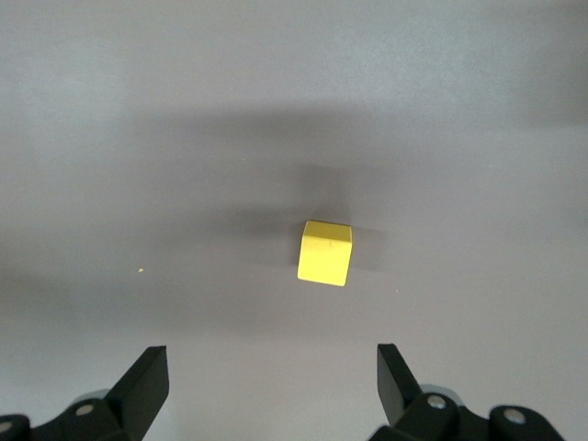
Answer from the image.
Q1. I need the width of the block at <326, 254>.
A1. ~5.2 centimetres

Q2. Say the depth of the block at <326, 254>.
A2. ~35.8 centimetres

